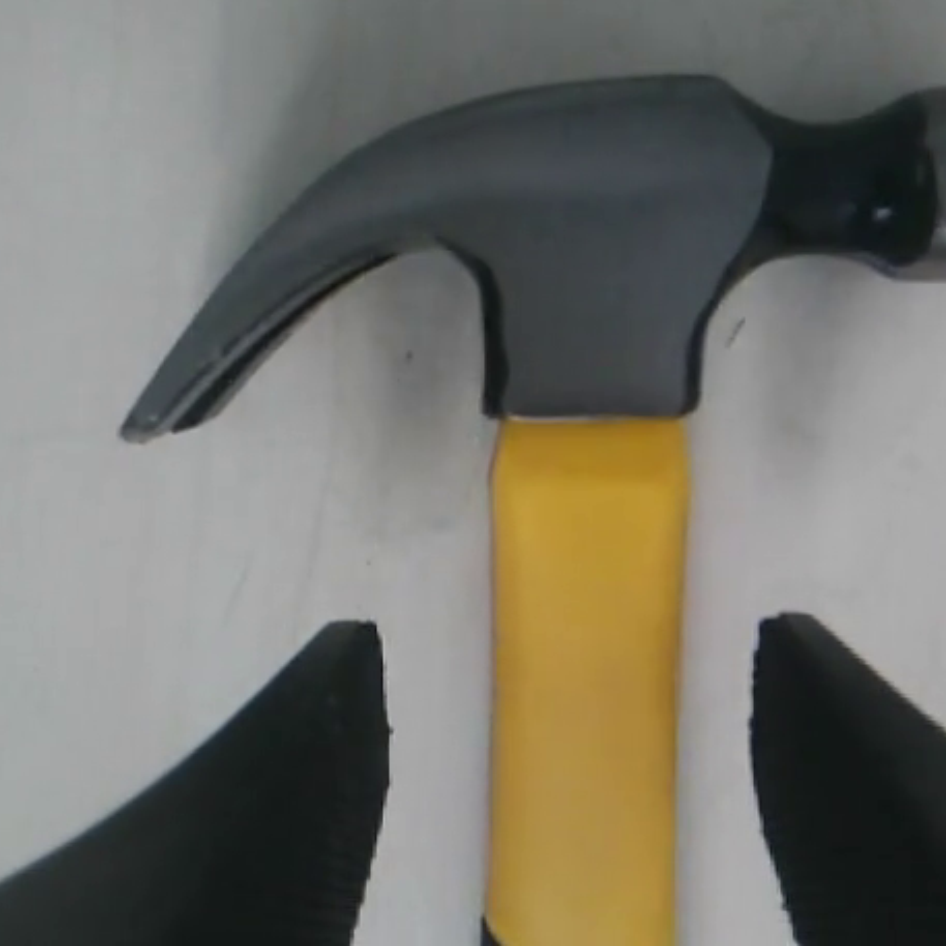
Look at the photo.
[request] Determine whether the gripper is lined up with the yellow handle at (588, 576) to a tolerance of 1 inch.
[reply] Yes
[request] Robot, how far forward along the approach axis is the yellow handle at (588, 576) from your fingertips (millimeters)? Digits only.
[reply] 7
